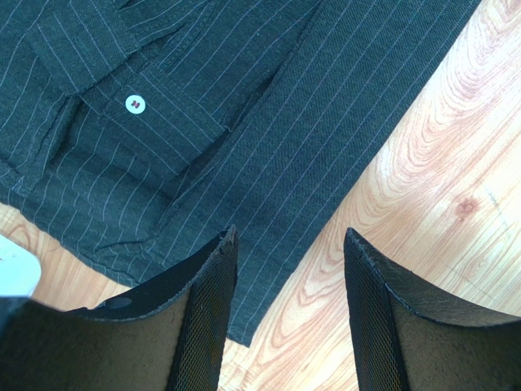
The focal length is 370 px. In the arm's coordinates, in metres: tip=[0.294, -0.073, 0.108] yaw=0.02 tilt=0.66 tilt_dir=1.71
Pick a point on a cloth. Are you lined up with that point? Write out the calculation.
Cloth: at (278, 72)
Where the gripper would land if lowered vertically: (303, 190)
Gap right in the picture ~ -0.018 m
Gap up in the picture ~ 0.072 m
Picture right, in the arm's axes = (cos(yaw), sin(yaw)) = (cos(0.02), sin(0.02)) = (1.000, 0.020)
Picture up, in the arm's axes = (-sin(yaw), cos(yaw)) = (-0.020, 1.000)
Move = gap right * picture right + gap up * picture up = -0.018 * (1.000, 0.020) + 0.072 * (-0.020, 1.000) = (-0.019, 0.072) m
Target = tip + move = (0.294, -0.073) + (-0.019, 0.072) = (0.275, -0.001) m
Length of the move = sqrt((-0.019)**2 + 0.072**2) = 0.074 m
Lined up (within 0.02 m)? 0.074 >= 0.02, so no
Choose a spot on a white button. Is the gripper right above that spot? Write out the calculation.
White button: at (136, 102)
Where the gripper would land if lowered vertically: (303, 190)
Gap right in the picture ~ -0.105 m
Gap up in the picture ~ 0.054 m
Picture right, in the arm's axes = (cos(yaw), sin(yaw)) = (cos(0.02), sin(0.02)) = (1.000, 0.020)
Picture up, in the arm's axes = (-sin(yaw), cos(yaw)) = (-0.020, 1.000)
Move = gap right * picture right + gap up * picture up = -0.105 * (1.000, 0.020) + 0.054 * (-0.020, 1.000) = (-0.106, 0.052) m
Target = tip + move = (0.294, -0.073) + (-0.106, 0.052) = (0.188, -0.021) m
Length of the move = sqrt((-0.106)**2 + 0.052**2) = 0.118 m
Lined up (within 0.02 m)? 0.118 >= 0.02, so no
